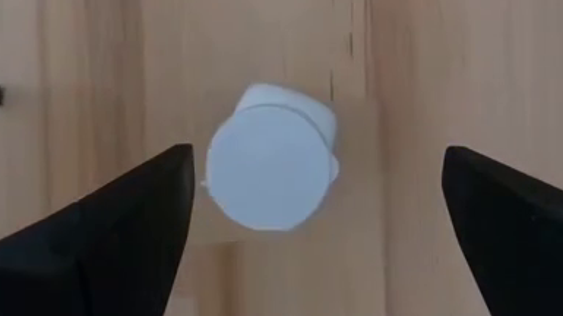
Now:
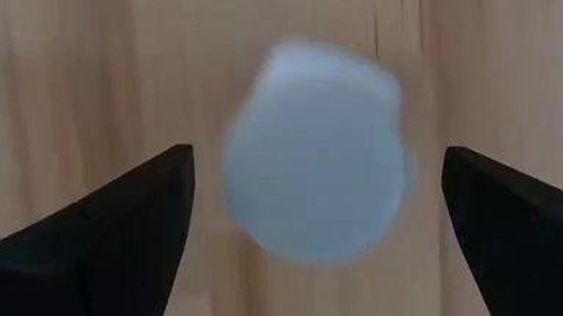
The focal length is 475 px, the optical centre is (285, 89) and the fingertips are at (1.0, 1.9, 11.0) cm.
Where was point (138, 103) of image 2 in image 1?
[143, 133]
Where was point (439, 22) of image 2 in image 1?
[380, 74]
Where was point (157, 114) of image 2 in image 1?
[157, 141]
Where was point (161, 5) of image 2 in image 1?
[166, 57]
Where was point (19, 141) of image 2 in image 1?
[47, 163]
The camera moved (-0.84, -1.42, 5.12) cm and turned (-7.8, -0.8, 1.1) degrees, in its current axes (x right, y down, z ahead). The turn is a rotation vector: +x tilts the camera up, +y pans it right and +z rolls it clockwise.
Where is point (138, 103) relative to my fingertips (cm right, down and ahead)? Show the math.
In image 1: (143, 133)
Lens distortion: small
Without the rotation = (143, 133) rotated by (7.8, 0.8, -1.1) degrees = (151, 71)
Disparity in y = 71 - 103 = -32 px
Pixels from centre = 71 - 89 = -18 px
Depth = (focal length * move down - pixels from centre * move ahead) / disparity = (475 * (-1.42) - (-18) * 5.12) / (-32) = (-674.5 - (-92.16)) / (-32) = -582.34 / (-32) = 18.2 cm
Right of the camera = (x - centre x) * depth / focal length = (138 - 285) * 18.2 / 475 = -5.6 cm
Down from the camera = (y - centre y) * depth / focal length = (103 - 89) * 18.2 / 475 = 0.5 cm
Offset = (right, down, depth) - fingertips = (-5.6, 0.5, 18.2) - (1.0, 1.9, 11.0) = (-6.6, -1.4, 7.2) cm
Is that point where the fingertips would close? no
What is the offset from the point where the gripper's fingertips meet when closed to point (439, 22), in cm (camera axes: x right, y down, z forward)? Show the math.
In image 1: (380, 74)
Lens distortion: small
Without the rotation = (380, 74) rotated by (7.8, 0.8, -1.1) degrees = (387, 7)
Disparity in x = 387 - 439 = -52 px
Pixels from centre = 387 - 285 = 102 px
Depth = (focal length * move right - pixels from centre * move ahead) / disparity = (475 * (-0.84) - 102 * 5.12) / (-52) = (-399 - 522.24) / (-52) = -921.24 / (-52) = 17.7 cm
Right of the camera = (x - centre x) * depth / focal length = (439 - 285) * 17.7 / 475 = 5.7 cm
Down from the camera = (y - centre y) * depth / focal length = (22 - 89) * 17.7 / 475 = -2.5 cm
Offset = (right, down, depth) - fingertips = (5.7, -2.5, 17.7) - (1.0, 1.9, 11.0) = (4.7, -4.4, 6.7) cm
Is that point where the fingertips would close? no
